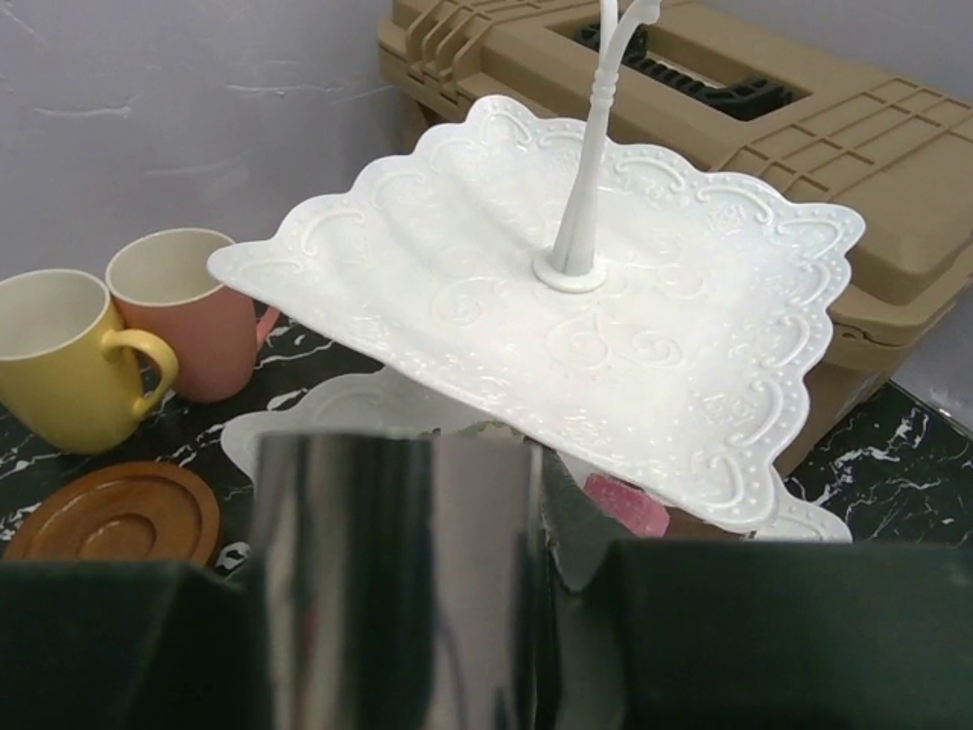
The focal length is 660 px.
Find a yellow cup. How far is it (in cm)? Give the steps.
Position in the image: (64, 403)
Edges: (9, 410), (112, 302)
Apparent size = sqrt((112 - 9)^2 + (410 - 302)^2) = 149 px
True size ≈ 8.9 cm
Distance from the camera = focal length * true size / apparent size = 660 * 8.9 / 149 = 39.4 cm
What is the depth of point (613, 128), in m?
0.388
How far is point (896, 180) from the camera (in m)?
0.336
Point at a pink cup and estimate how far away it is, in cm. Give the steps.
Position in the image: (202, 333)
Edges: (149, 234), (244, 383)
Apparent size = sqrt((244 - 149)^2 + (383 - 234)^2) = 177 px
True size ≈ 11.7 cm
Distance from the camera = focal length * true size / apparent size = 660 * 11.7 / 177 = 43.6 cm
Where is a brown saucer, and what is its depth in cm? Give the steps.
Position in the image: (136, 513)
Edges: (35, 509), (219, 515)
Apparent size = sqrt((219 - 35)^2 + (515 - 509)^2) = 184 px
True size ≈ 10.1 cm
Distance from the camera = focal length * true size / apparent size = 660 * 10.1 / 184 = 36.2 cm
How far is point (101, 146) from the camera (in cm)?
48.8
